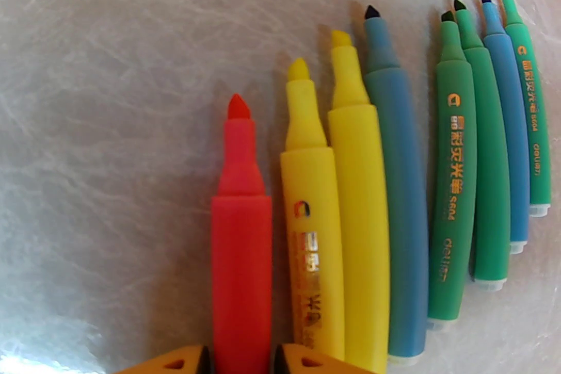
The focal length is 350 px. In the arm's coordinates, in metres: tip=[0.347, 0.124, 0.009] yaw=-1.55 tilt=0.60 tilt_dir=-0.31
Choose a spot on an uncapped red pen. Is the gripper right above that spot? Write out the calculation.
Uncapped red pen: at (241, 222)
Going straight down, the gripper lands at: (241, 349)
Error right in the image: about -0.003 m
Error up in the image: about 0.037 m
Image right, in the arm's axes = (cos(yaw), sin(yaw)) = (cos(-1.55), sin(-1.55)) = (0.021, -1.000)
Image up, in the arm's axes = (-sin(yaw), cos(yaw)) = (1.000, 0.021)
Move = error right * image right + error up * image up = -0.003 * (0.021, -1.000) + 0.037 * (1.000, 0.021) = (0.037, 0.004) m
New position = tip + move = (0.347, 0.124) + (0.037, 0.004) = (0.384, 0.128) m
Distance to move = sqrt(0.037^2 + 0.004^2) = 0.037 m
Lined up (within 0.02 m)? 0.037 >= 0.02, so no
